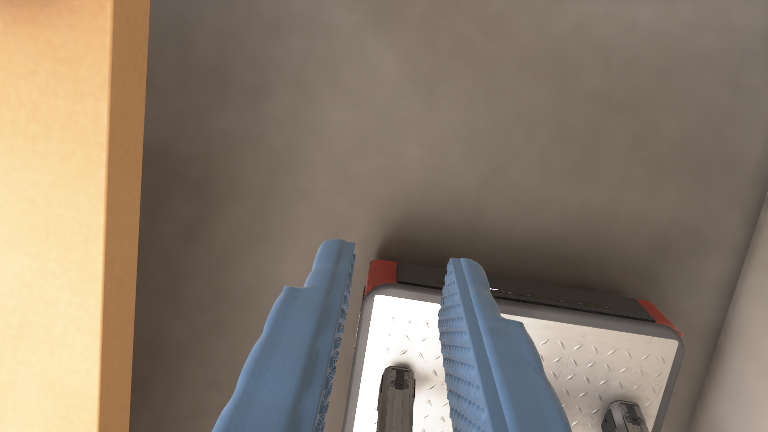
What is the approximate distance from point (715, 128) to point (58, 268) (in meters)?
1.074

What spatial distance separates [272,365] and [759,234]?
48.63 inches

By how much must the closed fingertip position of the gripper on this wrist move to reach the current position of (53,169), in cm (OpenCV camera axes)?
(-22.4, -5.3, 20.5)

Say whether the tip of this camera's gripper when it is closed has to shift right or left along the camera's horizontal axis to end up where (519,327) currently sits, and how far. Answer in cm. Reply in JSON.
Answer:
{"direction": "right", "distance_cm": 3.0}

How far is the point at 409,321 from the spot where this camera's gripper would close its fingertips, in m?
0.816

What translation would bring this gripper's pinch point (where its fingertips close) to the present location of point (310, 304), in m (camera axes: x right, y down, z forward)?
(-0.022, -0.001, -0.058)

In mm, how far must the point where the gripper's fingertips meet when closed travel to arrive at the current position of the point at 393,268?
900

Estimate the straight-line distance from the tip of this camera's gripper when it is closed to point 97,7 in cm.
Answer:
29.6

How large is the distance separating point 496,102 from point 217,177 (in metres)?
0.527

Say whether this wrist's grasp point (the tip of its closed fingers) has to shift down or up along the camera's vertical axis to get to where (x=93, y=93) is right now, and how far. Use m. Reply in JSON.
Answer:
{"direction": "up", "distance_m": 0.101}

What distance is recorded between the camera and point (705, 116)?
109.8cm

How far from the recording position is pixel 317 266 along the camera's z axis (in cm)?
17.8

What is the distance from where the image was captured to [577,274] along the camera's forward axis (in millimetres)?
1183

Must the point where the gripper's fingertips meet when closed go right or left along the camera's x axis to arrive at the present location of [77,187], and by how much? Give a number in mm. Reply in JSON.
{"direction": "left", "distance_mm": 209}

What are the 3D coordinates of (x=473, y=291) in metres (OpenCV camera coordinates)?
(0.025, 0.021, 0.175)

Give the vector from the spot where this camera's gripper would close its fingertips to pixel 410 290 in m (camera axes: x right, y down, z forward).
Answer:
(0.038, 0.098, 0.791)

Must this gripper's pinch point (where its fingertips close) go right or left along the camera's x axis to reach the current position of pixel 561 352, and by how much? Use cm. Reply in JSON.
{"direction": "right", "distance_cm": 28.7}

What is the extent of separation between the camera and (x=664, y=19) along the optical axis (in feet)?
3.468

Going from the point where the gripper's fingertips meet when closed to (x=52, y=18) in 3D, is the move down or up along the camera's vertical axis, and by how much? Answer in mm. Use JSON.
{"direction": "up", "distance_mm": 145}

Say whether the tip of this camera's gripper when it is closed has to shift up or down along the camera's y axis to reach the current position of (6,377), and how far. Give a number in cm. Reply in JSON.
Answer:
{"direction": "down", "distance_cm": 9.6}
